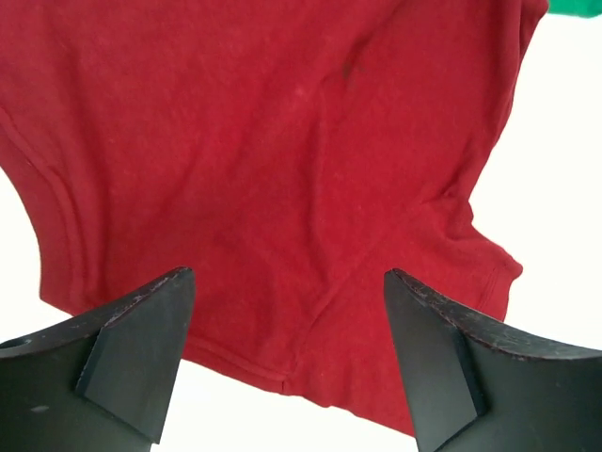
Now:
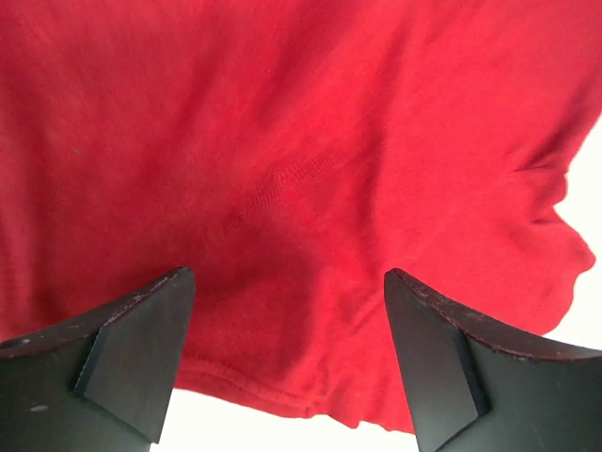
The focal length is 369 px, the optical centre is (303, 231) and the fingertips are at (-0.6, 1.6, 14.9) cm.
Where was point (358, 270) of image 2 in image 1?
[312, 276]
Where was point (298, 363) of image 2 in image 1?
[270, 344]
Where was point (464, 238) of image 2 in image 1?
[394, 252]
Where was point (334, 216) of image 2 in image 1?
[288, 236]
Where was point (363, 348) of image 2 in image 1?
[322, 337]
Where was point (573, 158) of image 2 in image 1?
[472, 189]
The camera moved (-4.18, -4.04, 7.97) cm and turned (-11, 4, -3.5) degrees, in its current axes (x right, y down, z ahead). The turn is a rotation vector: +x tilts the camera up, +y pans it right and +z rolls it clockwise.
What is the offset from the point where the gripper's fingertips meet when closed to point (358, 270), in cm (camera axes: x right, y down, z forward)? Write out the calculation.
Same point in image 1: (312, 276)
Lens distortion: small
With the camera's turn undone = (312, 276) rotated by (11, -4, 3.5) degrees = (286, 205)
Shift in x = 286 - 358 = -72 px
Pixels from centre = 286 - 303 = -17 px
Depth = (focal length * move right - pixels from centre * move ahead) / shift = (369 * (-4.18) - (-17) * 7.97) / (-72) = (-1542.42 - (-135.49)) / (-72) = -1406.93 / (-72) = 19.5 cm
Right of the camera = (x - centre x) * depth / focal length = (358 - 303) * 19.5 / 369 = 2.9 cm
Down from the camera = (y - centre y) * depth / focal length = (270 - 231) * 19.5 / 369 = 2.1 cm
Offset = (right, down, depth) - fingertips = (2.9, 2.1, 19.5) - (-0.6, 1.6, 14.9) = (3.5, 0.5, 4.6) cm
Between the fingers? no
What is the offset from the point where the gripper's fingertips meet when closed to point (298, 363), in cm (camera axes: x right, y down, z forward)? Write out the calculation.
Same point in image 1: (270, 344)
Lens distortion: small
With the camera's turn undone = (270, 344) rotated by (11, -4, 3.5) degrees = (241, 268)
Shift in y = 268 - 363 = -95 px
Pixels from centre = 268 - 231 = 37 px
Depth = (focal length * move down - pixels from centre * move ahead) / shift = (369 * (-4.04) - 37 * 7.97) / (-95) = (-1490.76 - 294.89) / (-95) = -1785.65 / (-95) = 18.8 cm
Right of the camera = (x - centre x) * depth / focal length = (298 - 303) * 18.8 / 369 = -0.3 cm
Down from the camera = (y - centre y) * depth / focal length = (363 - 231) * 18.8 / 369 = 6.7 cm
Offset = (right, down, depth) - fingertips = (-0.3, 6.7, 18.8) - (-0.6, 1.6, 14.9) = (0.3, 5.1, 3.9) cm
Between the fingers? no
